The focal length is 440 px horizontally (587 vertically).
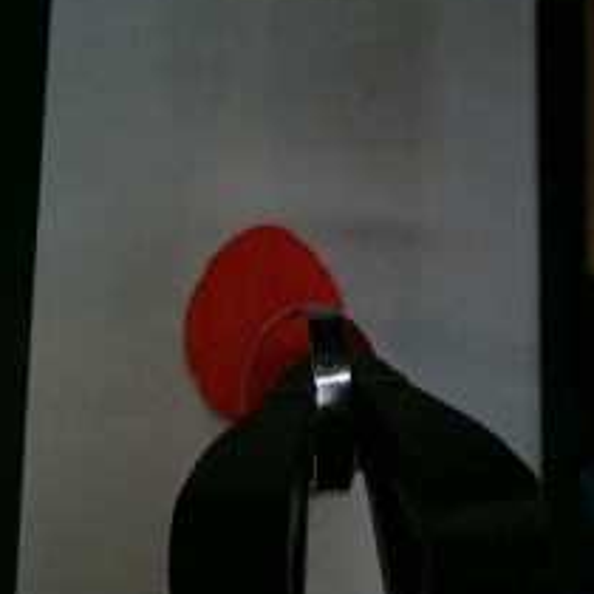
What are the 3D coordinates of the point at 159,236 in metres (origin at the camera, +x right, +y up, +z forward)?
(-0.077, 0.025, 0.251)

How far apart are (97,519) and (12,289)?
0.108 meters

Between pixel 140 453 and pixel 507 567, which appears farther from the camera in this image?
pixel 140 453

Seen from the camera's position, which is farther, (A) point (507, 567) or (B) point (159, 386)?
(B) point (159, 386)

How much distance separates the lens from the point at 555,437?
23.4 centimetres

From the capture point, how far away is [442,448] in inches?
3.24

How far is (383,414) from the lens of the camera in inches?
3.86

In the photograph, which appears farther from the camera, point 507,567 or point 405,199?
point 405,199

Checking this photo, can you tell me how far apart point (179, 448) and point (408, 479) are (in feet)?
0.599

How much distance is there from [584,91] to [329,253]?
0.540ft

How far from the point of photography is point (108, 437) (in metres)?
0.240

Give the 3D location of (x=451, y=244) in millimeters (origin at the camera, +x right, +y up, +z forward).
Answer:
(86, 22, 246)

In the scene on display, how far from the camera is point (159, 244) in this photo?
9.87 inches

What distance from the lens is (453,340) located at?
0.240 metres

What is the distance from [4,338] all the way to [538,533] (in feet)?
0.887

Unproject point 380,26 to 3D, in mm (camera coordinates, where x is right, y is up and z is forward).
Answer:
(49, 118, 261)

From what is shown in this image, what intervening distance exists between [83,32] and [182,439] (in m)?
0.189

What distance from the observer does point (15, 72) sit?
0.265 meters

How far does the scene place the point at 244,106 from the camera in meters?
0.258

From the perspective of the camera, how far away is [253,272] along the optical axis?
0.236 m

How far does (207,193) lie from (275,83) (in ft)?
0.204
